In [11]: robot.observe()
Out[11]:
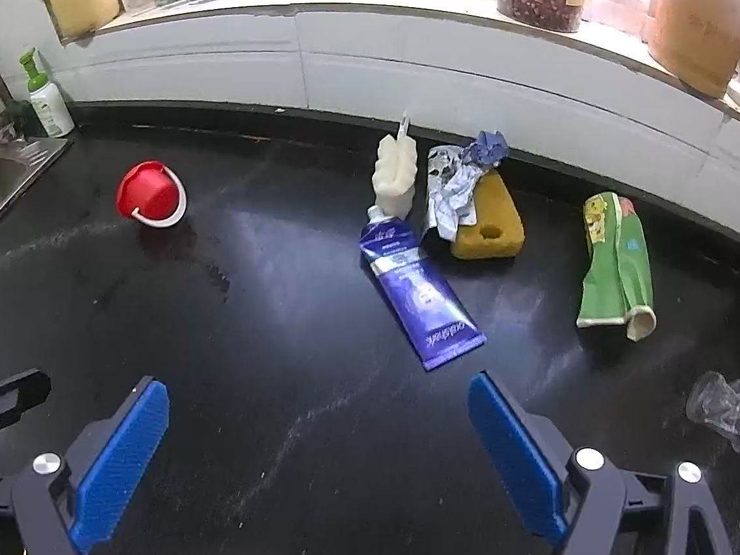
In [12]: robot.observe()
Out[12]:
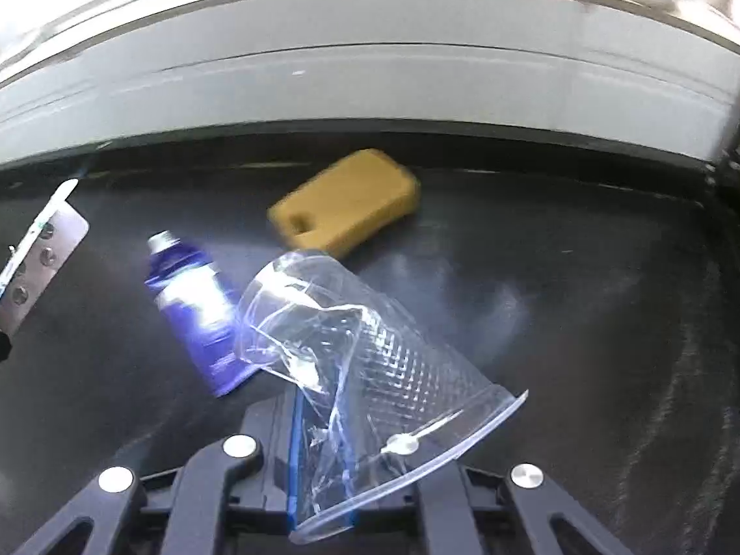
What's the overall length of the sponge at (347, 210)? Based on the photo, the length of the sponge at (347, 210) is estimated at 0.113 meters.
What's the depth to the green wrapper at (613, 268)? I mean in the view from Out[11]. In camera coordinates, the green wrapper at (613, 268) has a depth of 0.270 meters.
